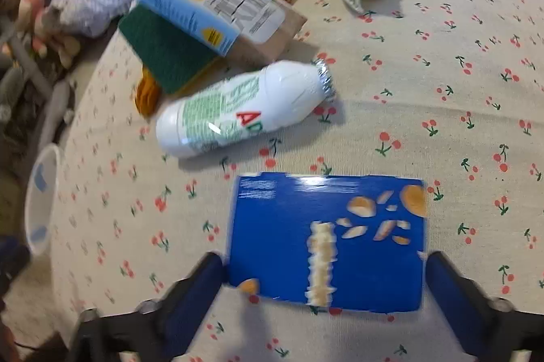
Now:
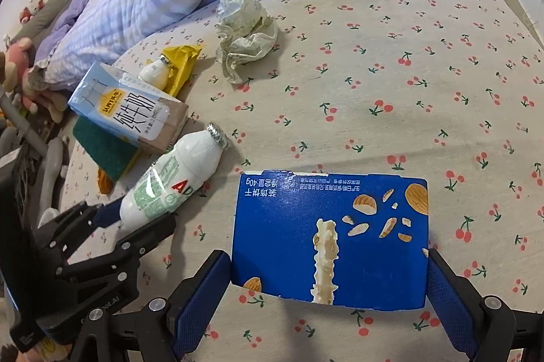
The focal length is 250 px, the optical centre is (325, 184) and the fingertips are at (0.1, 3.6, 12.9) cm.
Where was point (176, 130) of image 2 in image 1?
[289, 41]
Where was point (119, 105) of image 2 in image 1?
out of view
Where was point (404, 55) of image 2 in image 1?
[514, 37]
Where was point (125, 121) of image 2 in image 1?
[222, 12]
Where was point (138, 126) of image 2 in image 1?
[240, 22]
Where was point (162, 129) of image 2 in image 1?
[274, 34]
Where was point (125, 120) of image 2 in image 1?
[221, 10]
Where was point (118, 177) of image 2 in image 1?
[174, 90]
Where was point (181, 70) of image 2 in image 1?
out of view
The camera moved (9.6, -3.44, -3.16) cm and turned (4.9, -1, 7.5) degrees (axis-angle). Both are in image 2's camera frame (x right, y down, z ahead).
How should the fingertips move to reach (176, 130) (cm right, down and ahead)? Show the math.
Same point in image 1: (289, 41)
Lens distortion: too large to triangulate
Estimated depth ≈ 18.0 cm
Right of the camera ≈ -12.6 cm
Down from the camera ≈ -4.6 cm
Offset = (right, down, depth) − fingertips = (-12.6, -4.6, 18.0) − (0.1, 3.6, 12.9) = (-12.7, -8.2, 5.1) cm
Between the fingers? no
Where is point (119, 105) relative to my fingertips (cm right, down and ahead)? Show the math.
Same point in image 1: out of view, so can't triangulate
Estimated depth ≈ 15.0 cm
Right of the camera ≈ -17.5 cm
Down from the camera ≈ -6.7 cm
Offset = (right, down, depth) − fingertips = (-17.5, -6.7, 15.0) − (0.1, 3.6, 12.9) = (-17.6, -10.3, 2.1) cm
Between the fingers? no
